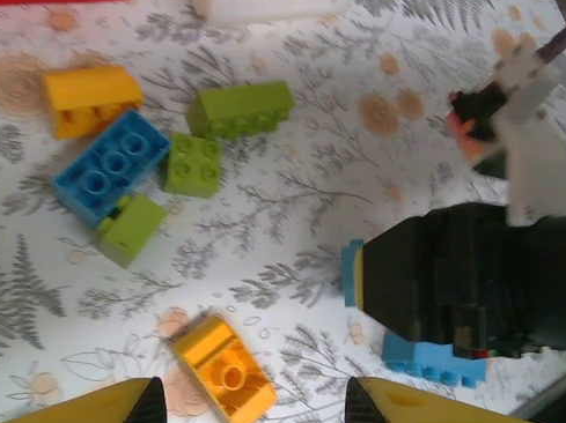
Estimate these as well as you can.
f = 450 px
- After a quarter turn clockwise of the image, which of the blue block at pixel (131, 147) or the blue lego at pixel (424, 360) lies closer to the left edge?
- The blue lego.
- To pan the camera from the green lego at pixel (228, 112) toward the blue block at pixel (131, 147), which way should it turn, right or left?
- Left.
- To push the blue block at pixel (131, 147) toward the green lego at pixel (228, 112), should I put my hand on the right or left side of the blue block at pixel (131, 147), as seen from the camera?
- Left.
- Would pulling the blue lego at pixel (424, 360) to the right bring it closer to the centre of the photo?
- No.
